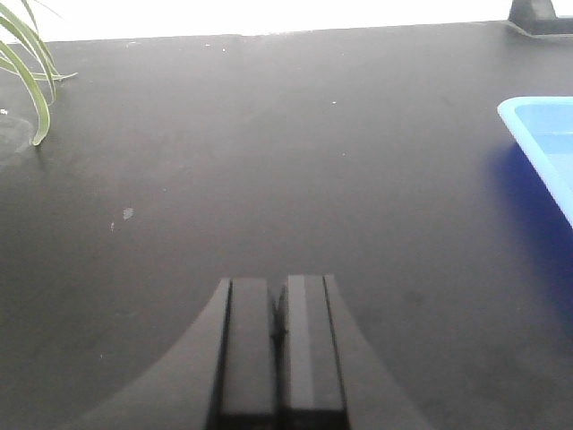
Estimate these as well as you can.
<question>Pixel (321, 73) — depth (centimeters)? Answer in a sentence.</question>
<answer>Its depth is about 59.7 cm.</answer>
<question>How far off is pixel (486, 374) from whoever took this picture (centimeters)? Tell me briefly.</question>
<answer>24.1 cm.</answer>
<question>How far apart are pixel (532, 19) and pixel (321, 73) in real space, point to point (centimeters)? Tell me briefly.</question>
<answer>About 35.0 cm.</answer>
